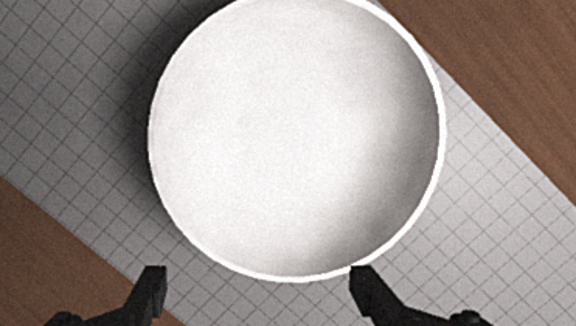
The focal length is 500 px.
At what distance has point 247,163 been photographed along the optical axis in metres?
0.294

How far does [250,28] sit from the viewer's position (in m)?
0.261

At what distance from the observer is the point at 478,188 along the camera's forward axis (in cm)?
31.5

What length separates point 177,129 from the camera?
0.873 feet

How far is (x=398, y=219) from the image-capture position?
0.896 feet

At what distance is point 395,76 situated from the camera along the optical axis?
27.2cm

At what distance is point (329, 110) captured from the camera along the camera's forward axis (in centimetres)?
29.3
